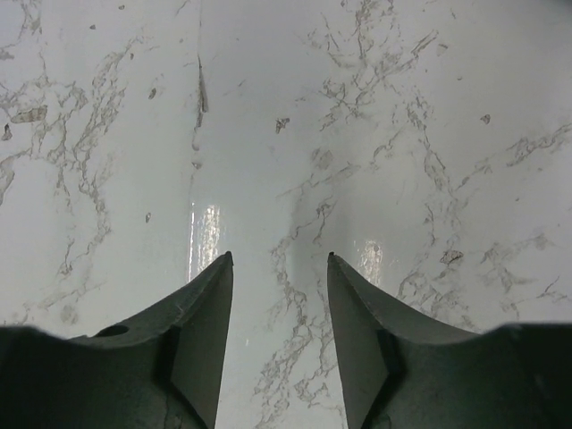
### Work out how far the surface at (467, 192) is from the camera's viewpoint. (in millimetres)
202

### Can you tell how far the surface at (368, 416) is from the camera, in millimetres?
81

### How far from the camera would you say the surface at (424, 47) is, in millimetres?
202

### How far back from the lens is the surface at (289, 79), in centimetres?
21.0

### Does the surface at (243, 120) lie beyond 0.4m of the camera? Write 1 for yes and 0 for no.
0

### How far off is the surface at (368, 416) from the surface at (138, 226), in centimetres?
18.6

